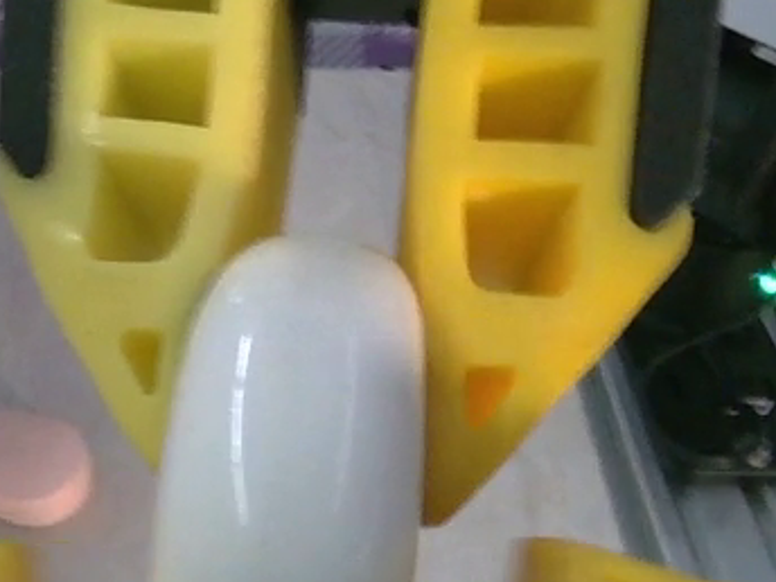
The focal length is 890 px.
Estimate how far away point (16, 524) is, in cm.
34.8
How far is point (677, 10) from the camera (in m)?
0.078
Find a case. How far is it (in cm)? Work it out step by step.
Location: (285, 481)
Endpoints: (157, 507), (418, 526)
Span in pixels = √((418 - 157)² + (526 - 507)²) = 262 px
Physical span ≈ 1.9 cm
Distance = focal length × physical span / span in pixels = 890 × 1.9 / 262 = 6.5 cm
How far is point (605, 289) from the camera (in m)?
0.079
